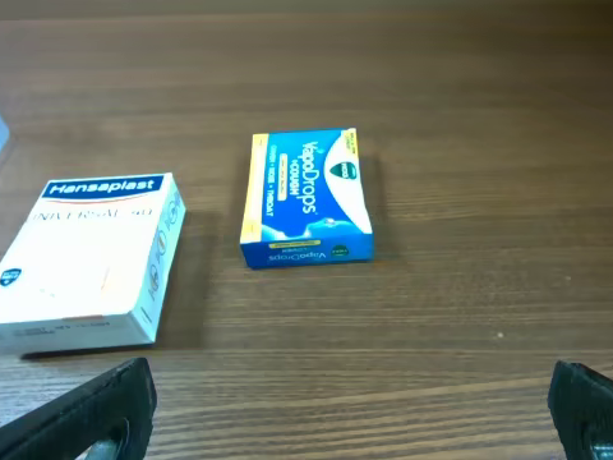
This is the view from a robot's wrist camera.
[request] Relative to where the hand is now, is the white Hansaplast box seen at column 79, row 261 left or right?
[reply] Left.
[request] How far does the arm still need to advance before the fingertips are even with the white Hansaplast box (centimeters)?
[reply] 12.1 cm.
